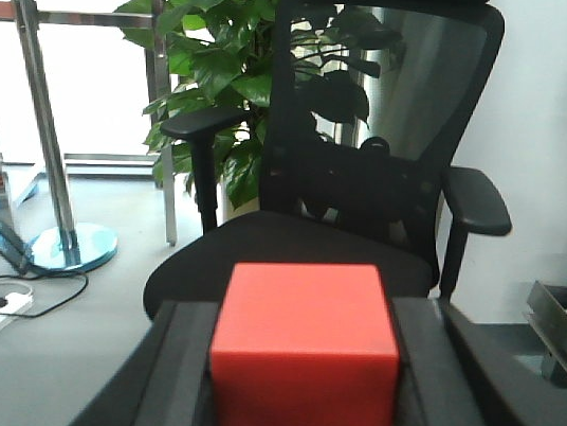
1. Estimate the real-world distance between point (399, 18) and point (458, 303).
A: 0.30 metres
B: 0.48 metres
C: 1.20 metres
D: 0.76 metres
D: 0.76 metres
2. Say how much deeper point (97, 355) sits than point (353, 167).
A: 0.17 metres
B: 0.29 metres
B: 0.29 metres
3. Can you tell me whether point (335, 192) or point (135, 179) is closer to the camera?
A: point (335, 192)
B: point (135, 179)
A: point (335, 192)
4. Compute the depth of point (399, 18) in camera coordinates.
A: 1.07 metres
B: 0.66 metres
A: 1.07 metres
